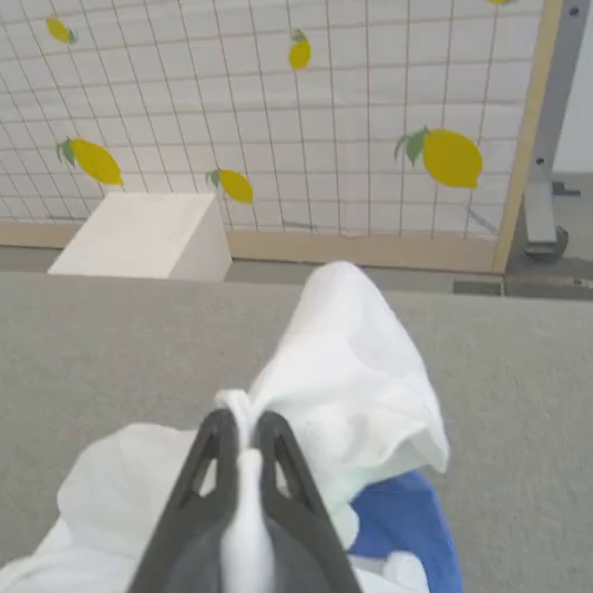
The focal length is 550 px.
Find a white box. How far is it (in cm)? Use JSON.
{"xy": [149, 236], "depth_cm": 88.1}
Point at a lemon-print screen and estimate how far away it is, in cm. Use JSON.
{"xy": [236, 87], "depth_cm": 77.1}
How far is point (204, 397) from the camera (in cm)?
35.5
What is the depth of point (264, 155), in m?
0.841
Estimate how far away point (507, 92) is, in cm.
66.5
